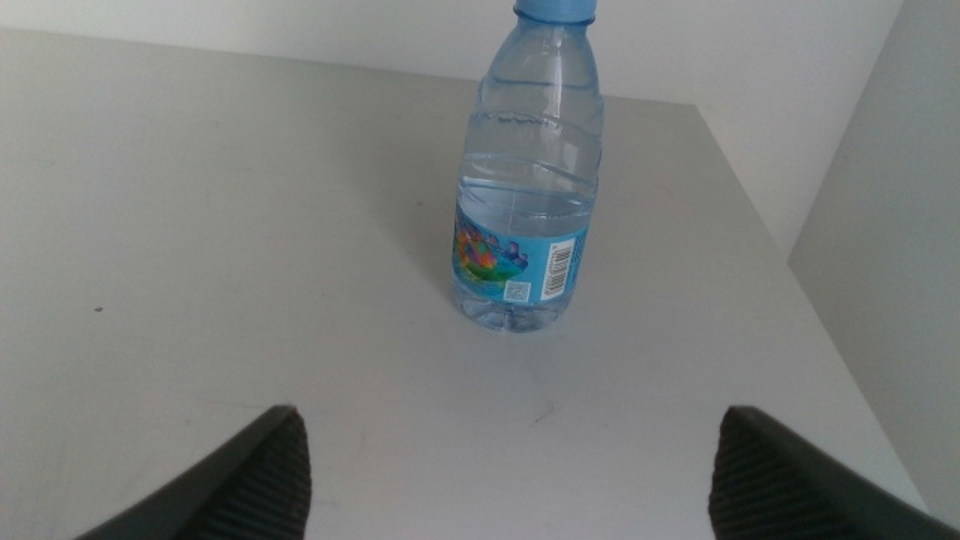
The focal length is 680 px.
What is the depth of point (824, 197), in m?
0.646
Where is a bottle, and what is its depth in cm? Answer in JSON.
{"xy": [531, 147], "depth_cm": 28.5}
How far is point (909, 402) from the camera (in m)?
0.510
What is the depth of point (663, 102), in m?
0.610
